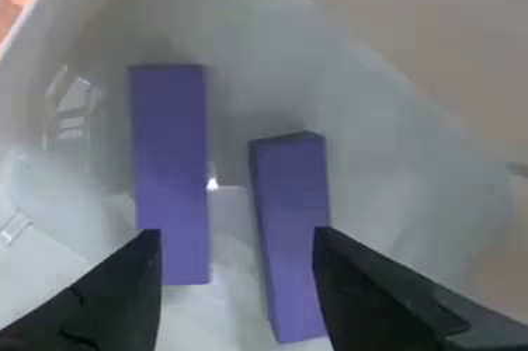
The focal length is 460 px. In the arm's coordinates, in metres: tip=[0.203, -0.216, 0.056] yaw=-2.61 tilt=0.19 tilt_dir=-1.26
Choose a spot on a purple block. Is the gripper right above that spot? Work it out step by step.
Purple block: pixel (167, 84)
Going straight down, the gripper lands at: (220, 185)
Error right in the picture ≈ -0.019 m
Error up in the picture ≈ 0.038 m
Picture right, in the arm's axes = (cos(yaw), sin(yaw)) = (cos(-2.61), sin(-2.61)) = (-0.862, -0.507)
Picture up, in the arm's axes = (-sin(yaw), cos(yaw)) = (0.507, -0.862)
Move = error right × picture right + error up × picture up = -0.019 × (-0.862, -0.507) + 0.038 × (0.507, -0.862) = (0.036, -0.023) m
New position = tip + move = (0.203, -0.216) + (0.036, -0.023) = (0.239, -0.239) m
Distance to move = √(0.036² + (-0.023)²) = 0.043 m
Lined up (within 0.02 m)? 0.043 ≥ 0.02, so no
